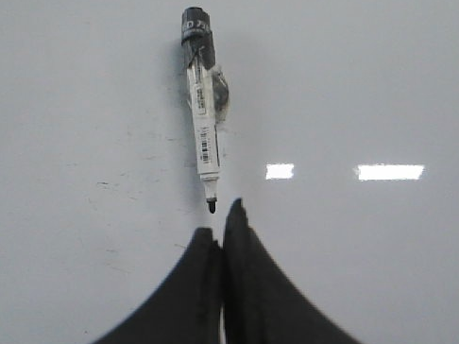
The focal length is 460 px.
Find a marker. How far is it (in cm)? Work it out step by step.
Position in the image: (208, 86)
Edges: (198, 7), (217, 179)
Apparent span = √((217 − 198)² + (179 − 7)²) = 173 px
Actual span ≈ 11.4 cm
Distance from the camera = focal length × actual span ÷ apparent span = 460 × 11.4 ÷ 173 = 30.3 cm
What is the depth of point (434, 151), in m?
0.324
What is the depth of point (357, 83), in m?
0.331
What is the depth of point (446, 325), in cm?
30.9
